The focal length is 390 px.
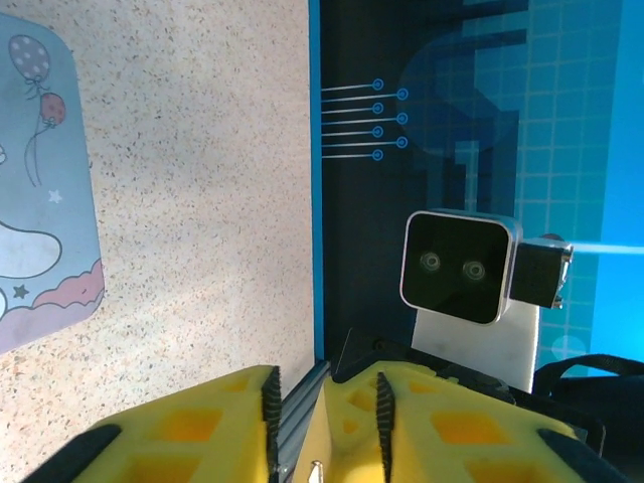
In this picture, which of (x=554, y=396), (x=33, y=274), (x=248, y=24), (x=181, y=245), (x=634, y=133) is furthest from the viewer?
(x=634, y=133)

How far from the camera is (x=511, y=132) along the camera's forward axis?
559 millimetres

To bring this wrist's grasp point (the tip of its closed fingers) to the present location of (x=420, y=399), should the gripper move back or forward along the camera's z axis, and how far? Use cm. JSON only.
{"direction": "back", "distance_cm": 2.2}

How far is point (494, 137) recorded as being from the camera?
0.569 meters

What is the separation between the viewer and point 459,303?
160 mm

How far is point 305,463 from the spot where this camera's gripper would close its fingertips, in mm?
28

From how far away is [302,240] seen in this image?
1.936ft

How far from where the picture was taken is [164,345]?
0.333m

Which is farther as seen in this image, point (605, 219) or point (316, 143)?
point (316, 143)

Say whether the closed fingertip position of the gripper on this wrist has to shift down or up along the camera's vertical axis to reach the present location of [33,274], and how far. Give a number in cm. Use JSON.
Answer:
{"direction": "up", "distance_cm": 2.0}

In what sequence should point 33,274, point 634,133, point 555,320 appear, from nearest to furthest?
point 33,274, point 634,133, point 555,320

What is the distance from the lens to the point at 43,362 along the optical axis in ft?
0.782

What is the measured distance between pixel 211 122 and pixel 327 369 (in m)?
0.495

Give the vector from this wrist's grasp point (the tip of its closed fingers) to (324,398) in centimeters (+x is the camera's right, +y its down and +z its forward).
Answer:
(-0.1, 1.2, 2.2)

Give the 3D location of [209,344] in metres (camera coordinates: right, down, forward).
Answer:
(-0.112, 0.104, 0.391)

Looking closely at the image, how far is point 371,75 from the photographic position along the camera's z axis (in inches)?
24.58

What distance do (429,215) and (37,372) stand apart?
0.809 ft

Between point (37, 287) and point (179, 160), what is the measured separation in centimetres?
20.1

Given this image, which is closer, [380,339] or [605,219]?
[380,339]

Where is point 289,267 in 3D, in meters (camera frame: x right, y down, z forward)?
(-0.046, 0.037, 0.553)

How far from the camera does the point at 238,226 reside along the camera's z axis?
1.413 feet

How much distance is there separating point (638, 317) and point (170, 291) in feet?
1.957

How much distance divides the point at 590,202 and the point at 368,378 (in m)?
0.543

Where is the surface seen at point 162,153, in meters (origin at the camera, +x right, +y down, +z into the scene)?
(-0.132, -0.072, 0.323)

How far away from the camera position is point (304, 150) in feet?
1.909

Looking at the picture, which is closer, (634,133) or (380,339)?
(380,339)

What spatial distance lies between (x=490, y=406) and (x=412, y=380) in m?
0.016
